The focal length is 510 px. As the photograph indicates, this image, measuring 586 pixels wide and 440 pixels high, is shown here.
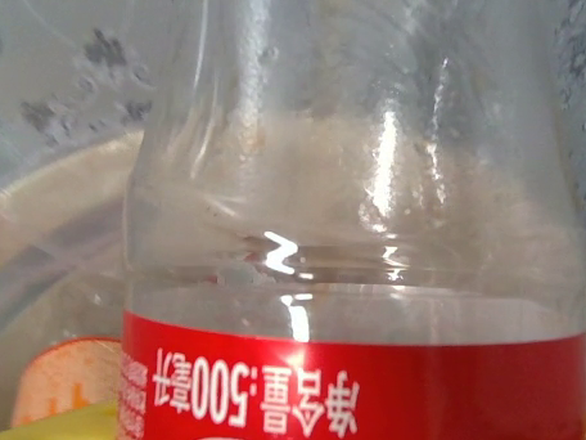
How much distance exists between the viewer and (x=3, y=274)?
0.20 metres

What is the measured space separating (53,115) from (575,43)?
0.791 feet

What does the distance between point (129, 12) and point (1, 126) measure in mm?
61

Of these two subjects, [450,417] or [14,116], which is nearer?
[450,417]

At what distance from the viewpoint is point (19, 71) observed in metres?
0.17

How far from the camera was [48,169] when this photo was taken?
190 millimetres

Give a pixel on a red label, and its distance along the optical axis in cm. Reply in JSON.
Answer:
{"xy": [422, 427], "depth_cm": 4.5}

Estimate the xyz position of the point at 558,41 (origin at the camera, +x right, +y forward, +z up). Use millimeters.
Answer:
(131, 240, 88)

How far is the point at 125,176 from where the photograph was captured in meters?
0.20

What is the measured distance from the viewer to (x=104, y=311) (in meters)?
0.24

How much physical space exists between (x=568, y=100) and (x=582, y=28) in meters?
0.05

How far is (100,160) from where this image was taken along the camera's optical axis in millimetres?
197

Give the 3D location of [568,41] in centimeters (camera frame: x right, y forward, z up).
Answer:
(13.8, 24.2, 8.9)

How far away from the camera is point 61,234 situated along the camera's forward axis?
8.07 inches

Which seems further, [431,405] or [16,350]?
[16,350]

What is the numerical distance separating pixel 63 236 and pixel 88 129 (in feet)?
0.15

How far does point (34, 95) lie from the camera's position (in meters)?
0.17

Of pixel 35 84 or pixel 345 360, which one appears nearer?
pixel 345 360
